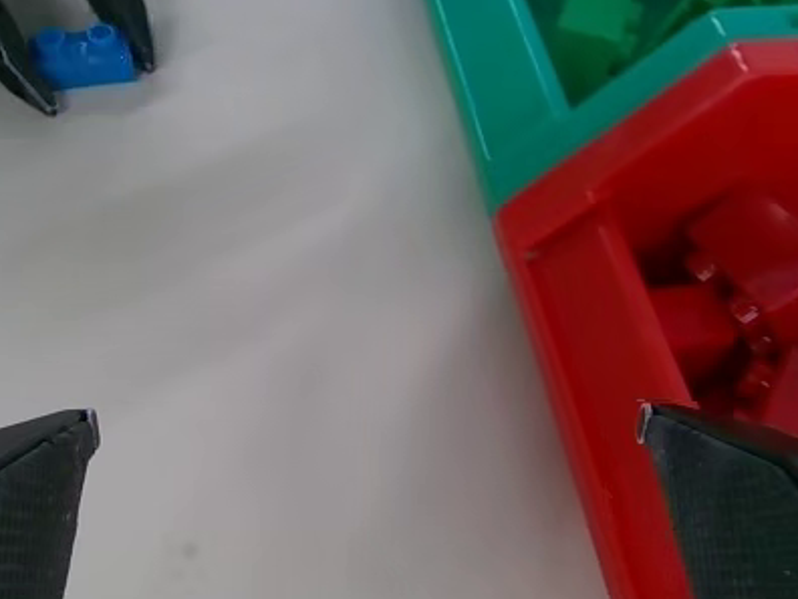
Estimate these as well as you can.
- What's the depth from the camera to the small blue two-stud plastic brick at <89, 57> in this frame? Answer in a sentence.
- The small blue two-stud plastic brick at <89, 57> sits 24.7 centimeters from the camera.
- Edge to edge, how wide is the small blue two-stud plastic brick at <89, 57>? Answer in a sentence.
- The width of the small blue two-stud plastic brick at <89, 57> is 1.6 centimeters.
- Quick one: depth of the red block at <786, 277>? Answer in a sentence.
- The image puts the red block at <786, 277> at a depth of 16.9 centimeters.
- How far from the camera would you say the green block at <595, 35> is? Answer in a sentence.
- By my estimate, the green block at <595, 35> is 22.5 centimeters from the camera.
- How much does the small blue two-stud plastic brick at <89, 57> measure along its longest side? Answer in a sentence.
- Lengthwise, the small blue two-stud plastic brick at <89, 57> comes in at around 2.9 centimeters.
